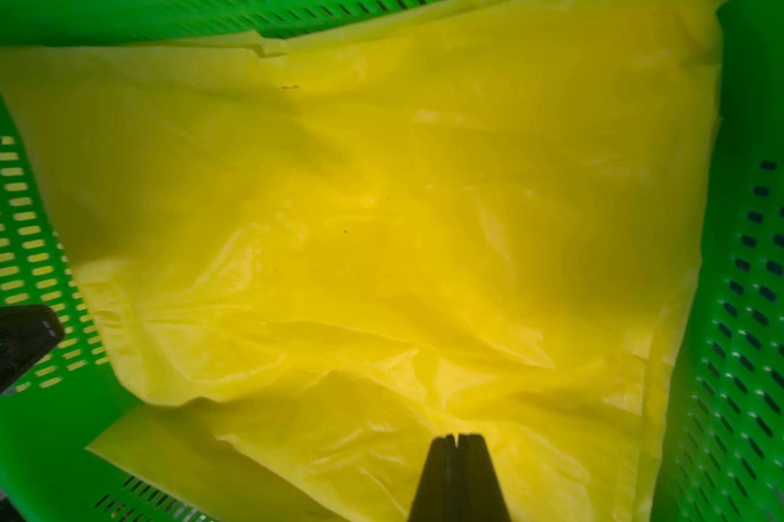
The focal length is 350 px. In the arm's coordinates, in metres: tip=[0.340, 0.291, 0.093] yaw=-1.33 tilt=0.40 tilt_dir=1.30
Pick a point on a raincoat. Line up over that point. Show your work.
Raincoat: at (375, 208)
Where the gripper would land: (483, 378)
Offset right in the image ≈ -0.048 m
Offset up in the image ≈ 0.058 m
Image right, in the arm's axes = (cos(yaw), sin(yaw)) = (cos(-1.33), sin(-1.33)) = (0.238, -0.971)
Image up, in the arm's axes = (-sin(yaw), cos(yaw)) = (0.971, 0.238)
Move = offset right × image right + offset up × image up = -0.048 × (0.238, -0.971) + 0.058 × (0.971, 0.238) = (0.045, 0.060) m
New position = tip + move = (0.340, 0.291) + (0.045, 0.060) = (0.385, 0.351) m
Length of the move = √(0.045² + 0.060²) = 0.075 m
Already lined up (within 0.02 m)? 0.075 ≥ 0.02, so no
